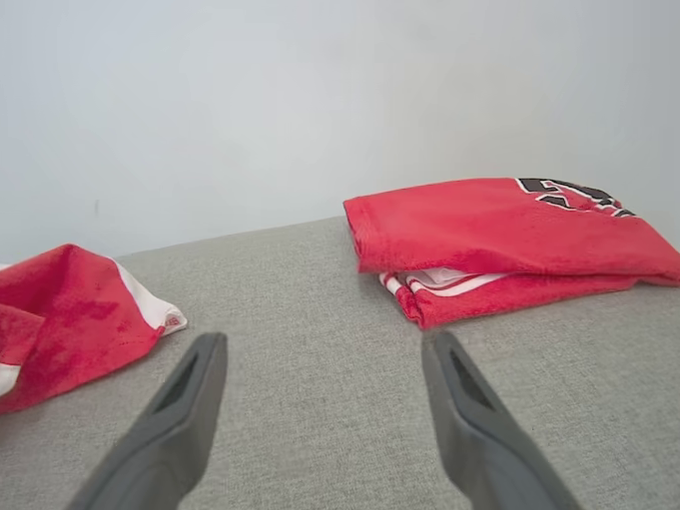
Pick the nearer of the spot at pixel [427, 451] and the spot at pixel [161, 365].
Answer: The spot at pixel [427, 451].
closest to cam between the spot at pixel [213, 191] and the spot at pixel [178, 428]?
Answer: The spot at pixel [178, 428].
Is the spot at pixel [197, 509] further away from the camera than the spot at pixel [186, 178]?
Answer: No.
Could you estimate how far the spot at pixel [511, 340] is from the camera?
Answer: About 265 millimetres.
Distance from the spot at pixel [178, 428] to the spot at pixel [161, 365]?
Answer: About 207 millimetres.
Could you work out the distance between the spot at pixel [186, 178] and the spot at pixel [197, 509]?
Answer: About 492 millimetres.
